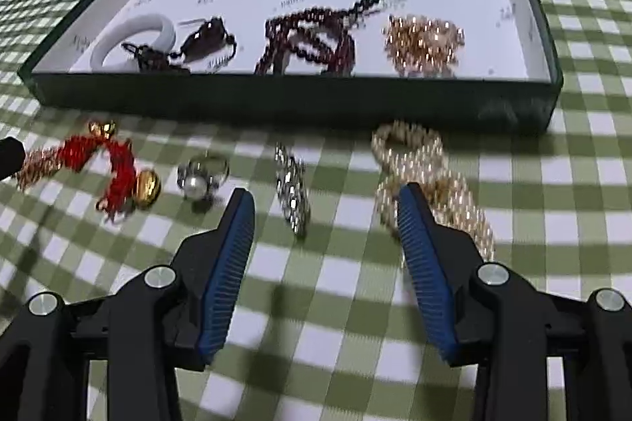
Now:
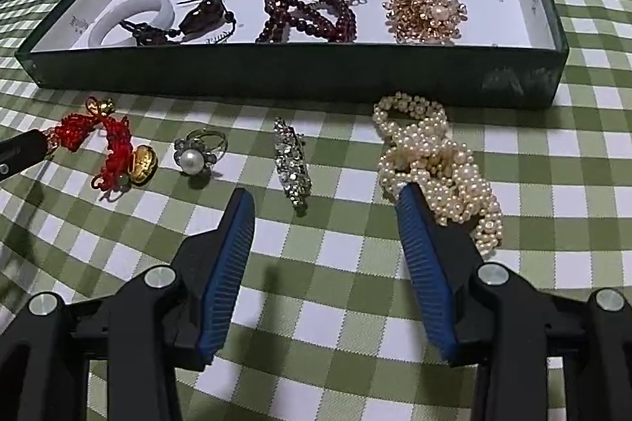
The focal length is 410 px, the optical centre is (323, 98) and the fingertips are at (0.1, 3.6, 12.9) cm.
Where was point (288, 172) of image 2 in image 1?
[288, 199]
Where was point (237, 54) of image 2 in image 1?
[238, 81]
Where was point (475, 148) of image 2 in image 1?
[470, 176]
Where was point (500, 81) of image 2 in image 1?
[495, 111]
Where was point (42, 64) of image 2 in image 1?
[44, 84]
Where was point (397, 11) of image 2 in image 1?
[396, 37]
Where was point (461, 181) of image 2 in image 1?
[455, 209]
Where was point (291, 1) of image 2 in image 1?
[291, 26]
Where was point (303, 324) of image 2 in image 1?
[303, 345]
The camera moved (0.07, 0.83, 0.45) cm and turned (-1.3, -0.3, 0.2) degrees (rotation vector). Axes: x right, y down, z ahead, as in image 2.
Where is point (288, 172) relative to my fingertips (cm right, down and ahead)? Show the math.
Same point in image 1: (288, 199)
Lens distortion: too large to triangulate
Depth by eye ≈ 16.7 cm
Right of the camera = (x − centre x) × depth / focal length = (288 − 323) × 16.7 / 410 = -1.4 cm
Down from the camera = (y − centre y) × depth / focal length = (172 − 98) × 16.7 / 410 = 3.0 cm
From the fingertips = (right, down, depth) − fingertips = (-1.4, 3.0, 16.7) − (0.1, 3.6, 12.9) = (-1.5, -0.6, 3.8) cm
Between the fingers? no
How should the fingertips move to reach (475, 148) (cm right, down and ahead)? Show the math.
Same point in image 1: (470, 176)
Lens distortion: too large to triangulate
Depth by eye ≈ 16.1 cm
Right of the camera ≈ 6.3 cm
Down from the camera ≈ 2.1 cm
From the fingertips = (right, down, depth) − fingertips = (6.3, 2.1, 16.1) − (0.1, 3.6, 12.9) = (6.2, -1.5, 3.2) cm
Between the fingers? no
